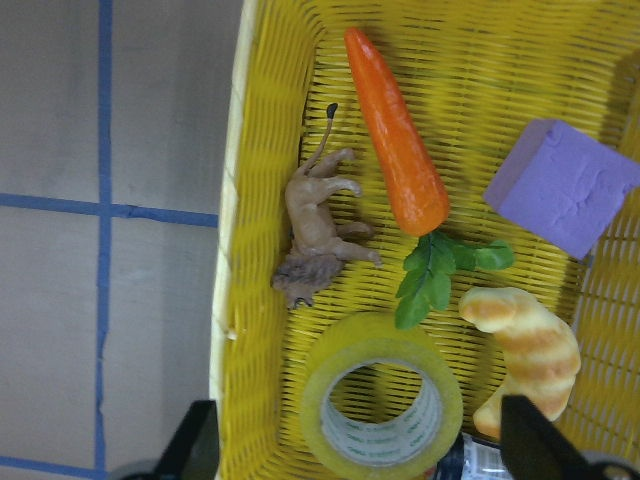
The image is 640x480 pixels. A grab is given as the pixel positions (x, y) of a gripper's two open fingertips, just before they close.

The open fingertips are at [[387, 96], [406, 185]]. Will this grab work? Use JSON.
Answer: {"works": false, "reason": "too_narrow"}

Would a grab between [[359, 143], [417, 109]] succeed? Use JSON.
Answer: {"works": true}

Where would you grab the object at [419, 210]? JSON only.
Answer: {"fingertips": [[355, 144], [429, 117]]}

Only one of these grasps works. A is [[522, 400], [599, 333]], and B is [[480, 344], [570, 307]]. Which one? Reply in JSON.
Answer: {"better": "B", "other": "slips"}

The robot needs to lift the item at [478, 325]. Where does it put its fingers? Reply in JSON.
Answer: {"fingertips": [[482, 362], [560, 294]]}

